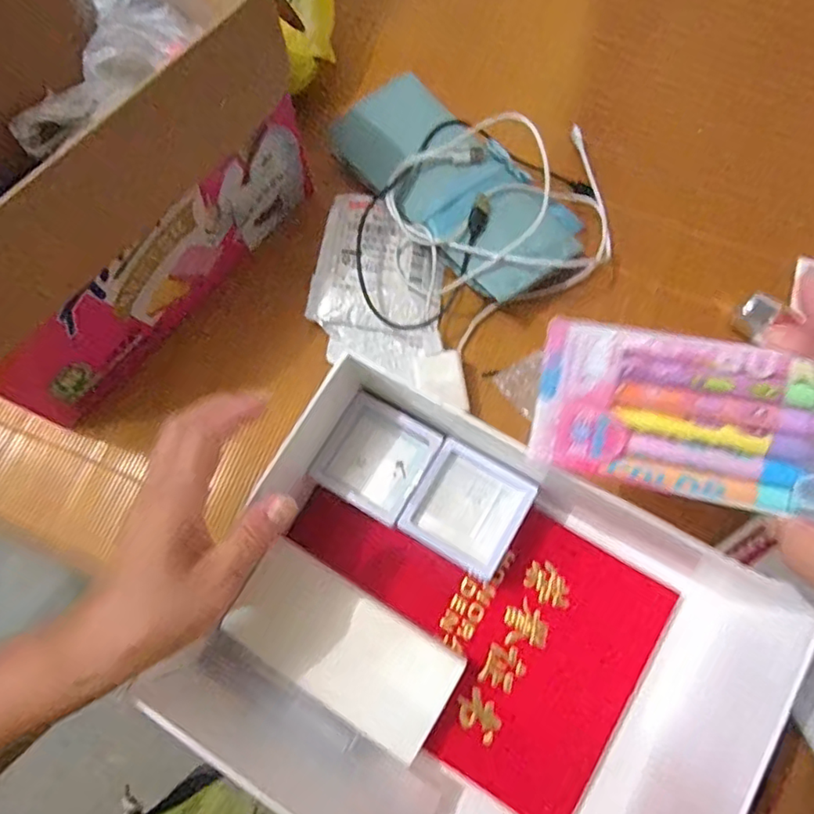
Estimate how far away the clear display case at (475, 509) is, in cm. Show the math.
Edges: (420, 483), (514, 538)
Real size ≈ 7.5 cm
Size in the image = √((514 - 420)² + (538 - 483)²) = 109 px
Focal length ≈ 580 px
Distance from the camera = focal length × real size / size in the image = 580 × 7.5 / 109 = 39.9 cm
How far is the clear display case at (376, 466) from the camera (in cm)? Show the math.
Edges: (402, 412), (348, 503)
Real size ≈ 7.5 cm
Size in the image = √((402 - 348)² + (503 - 412)²) = 106 px
Distance from the camera = focal length × real size / size in the image = 580 × 7.5 / 106 = 41.0 cm
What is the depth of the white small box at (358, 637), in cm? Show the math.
Edges: (245, 586), (438, 719)
Real size ≈ 15.5 cm
Size in the image = √((438 - 245)² + (719 - 586)²) = 234 px
Distance from the camera = focal length × real size / size in the image = 580 × 15.5 / 234 = 38.4 cm
